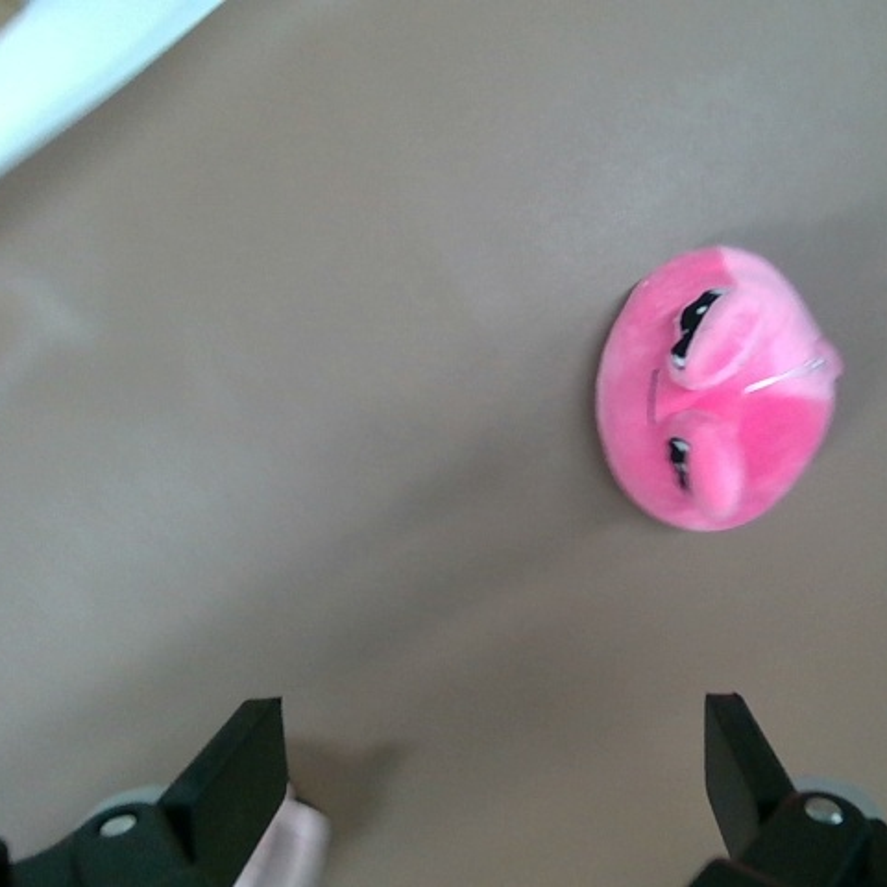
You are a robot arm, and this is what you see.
Q: Please give the horizontal and the vertical move that line up the jaws with the pink toy.
[A] left by 10.6 centimeters, then down by 7.5 centimeters [B] right by 10.6 centimeters, then down by 7.5 centimeters [C] left by 10.6 centimeters, then up by 7.5 centimeters [D] right by 10.6 centimeters, then up by 7.5 centimeters
A: D
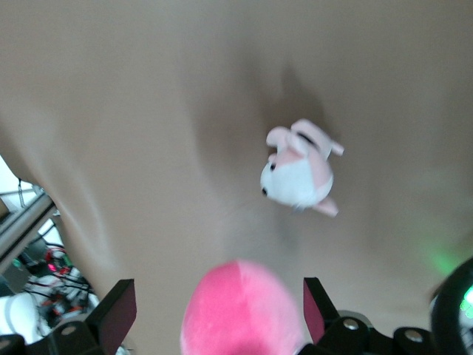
Q: Please give the horizontal and the vertical move that line up the jaws with the pink toy @ [284, 171].
[A] left by 9.0 centimeters, then down by 3.5 centimeters [B] left by 9.0 centimeters, then up by 3.5 centimeters [C] right by 9.0 centimeters, then down by 3.5 centimeters [D] right by 9.0 centimeters, then up by 3.5 centimeters
A: D
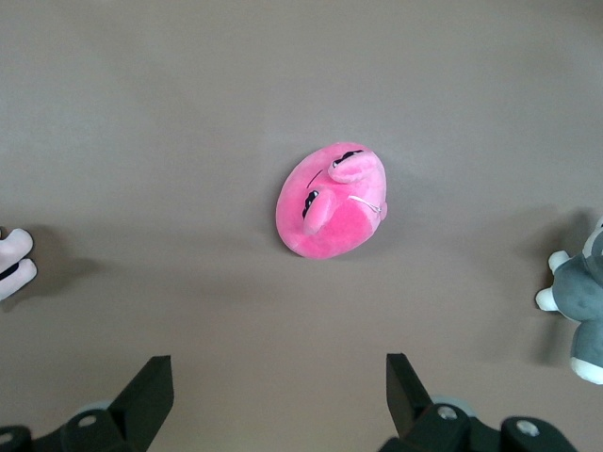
Q: Please give the horizontal and the vertical move that line up the jaws with the toy @ [332, 206].
[A] left by 4.9 centimeters, then up by 5.1 centimeters [B] right by 4.9 centimeters, then down by 5.1 centimeters [C] left by 4.9 centimeters, then down by 5.1 centimeters [D] right by 4.9 centimeters, then up by 5.1 centimeters
A: D
